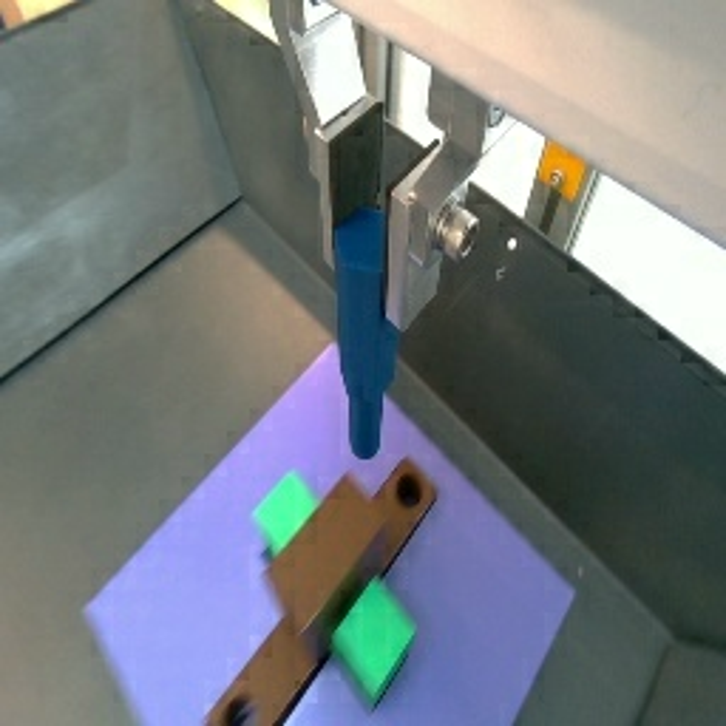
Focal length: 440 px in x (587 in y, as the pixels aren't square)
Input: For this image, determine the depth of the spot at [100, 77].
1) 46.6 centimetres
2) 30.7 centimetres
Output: 1
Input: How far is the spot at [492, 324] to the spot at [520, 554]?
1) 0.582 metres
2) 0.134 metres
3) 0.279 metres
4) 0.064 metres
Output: 2
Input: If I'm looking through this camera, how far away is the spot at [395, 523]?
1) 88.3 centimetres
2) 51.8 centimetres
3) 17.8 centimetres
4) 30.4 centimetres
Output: 4
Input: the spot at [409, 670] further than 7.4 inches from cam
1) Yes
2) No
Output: 1
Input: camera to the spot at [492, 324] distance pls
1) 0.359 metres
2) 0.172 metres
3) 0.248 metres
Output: 1
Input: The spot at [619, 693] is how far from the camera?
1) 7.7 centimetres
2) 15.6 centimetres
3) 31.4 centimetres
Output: 3
